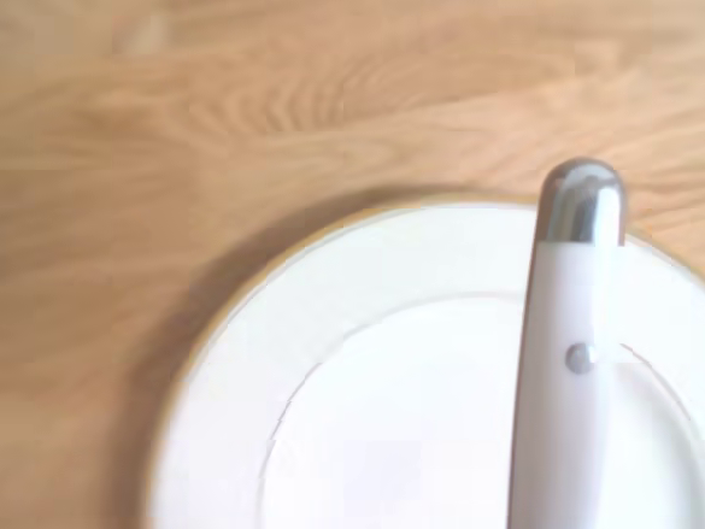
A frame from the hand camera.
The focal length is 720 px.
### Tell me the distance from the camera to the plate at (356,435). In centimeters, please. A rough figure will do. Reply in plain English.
In this image, the depth of the plate at (356,435) is roughly 28 cm.

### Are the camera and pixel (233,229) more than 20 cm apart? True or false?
true

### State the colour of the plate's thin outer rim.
gold

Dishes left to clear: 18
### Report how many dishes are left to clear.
18 dishes

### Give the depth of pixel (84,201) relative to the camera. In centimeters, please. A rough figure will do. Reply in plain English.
Pixel (84,201) has a depth from the camera of 30 cm.

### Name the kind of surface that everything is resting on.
a light brown wooden surface

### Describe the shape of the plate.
round

